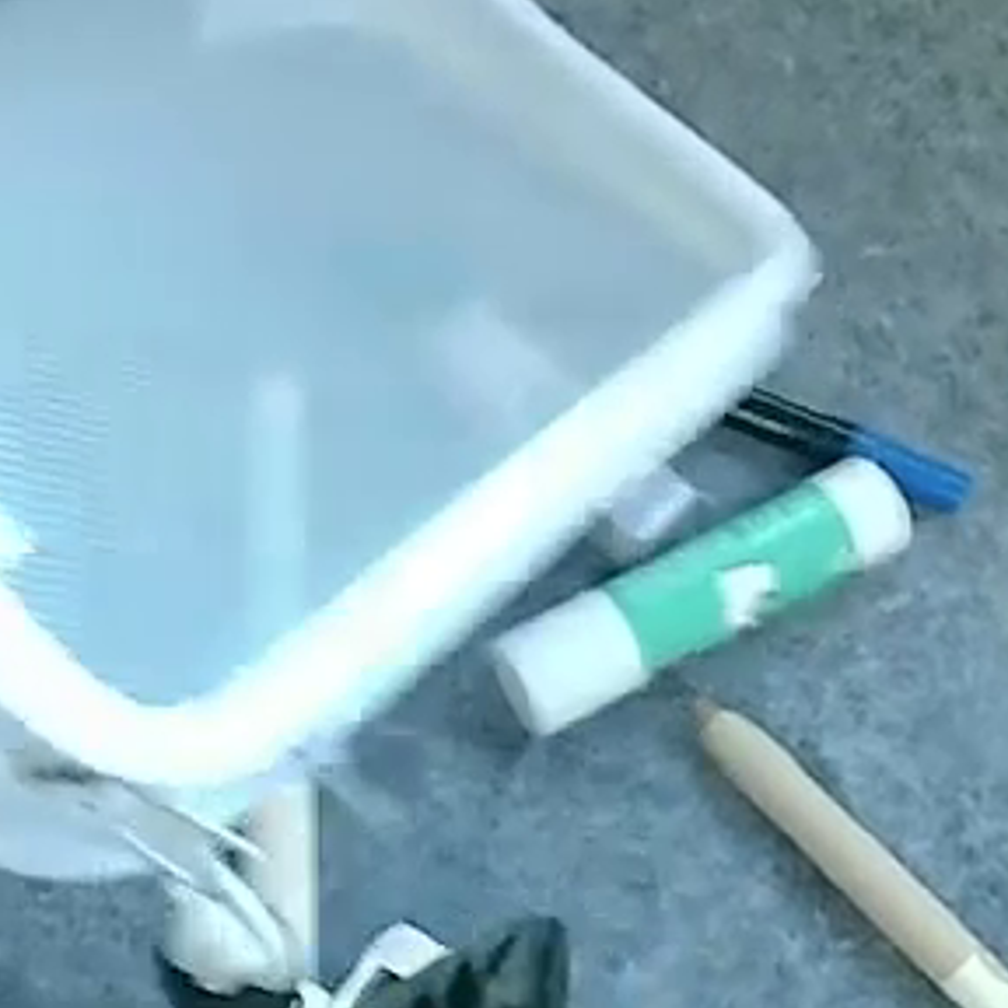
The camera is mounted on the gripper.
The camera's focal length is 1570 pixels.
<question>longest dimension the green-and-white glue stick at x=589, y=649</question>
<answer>About 86 mm.</answer>
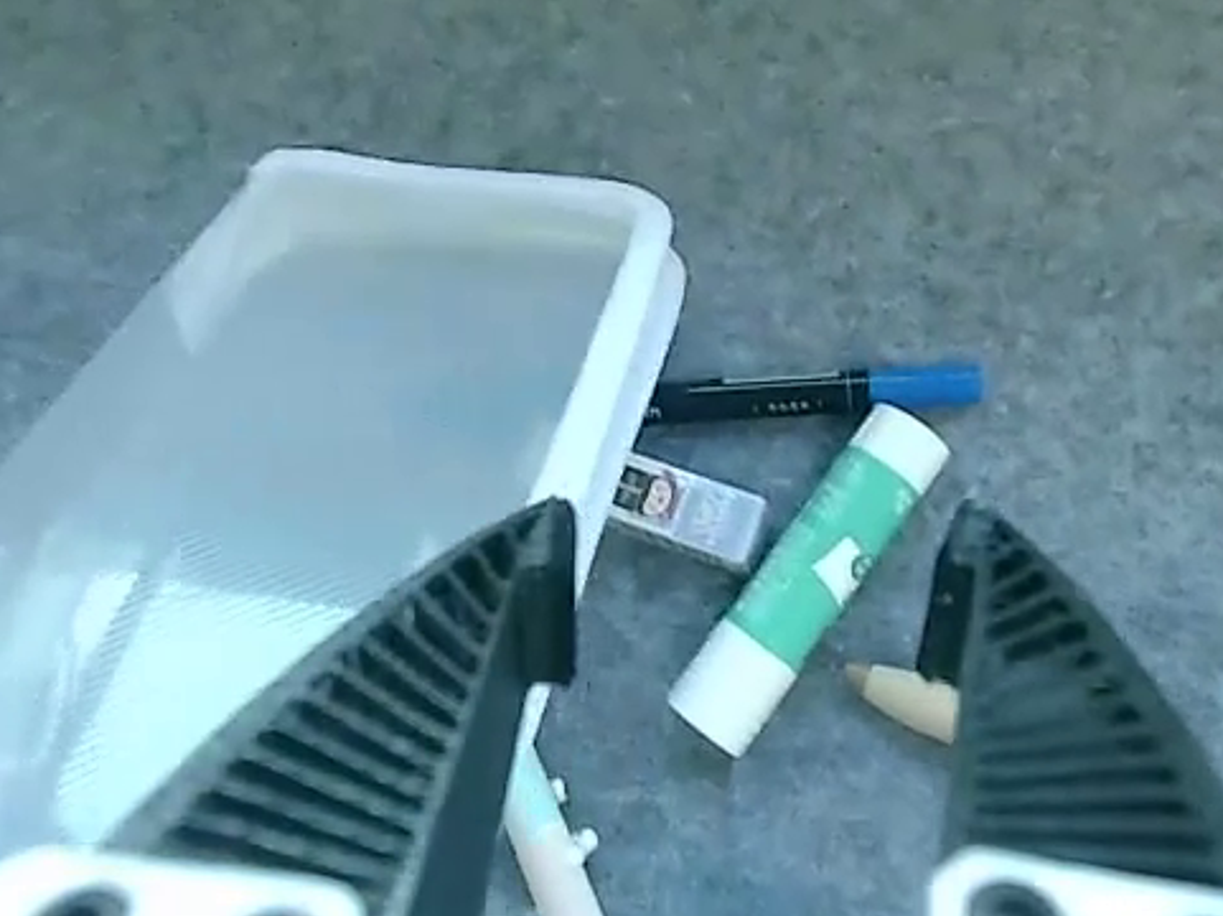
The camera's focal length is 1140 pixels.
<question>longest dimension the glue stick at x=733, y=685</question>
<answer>About 81 mm.</answer>
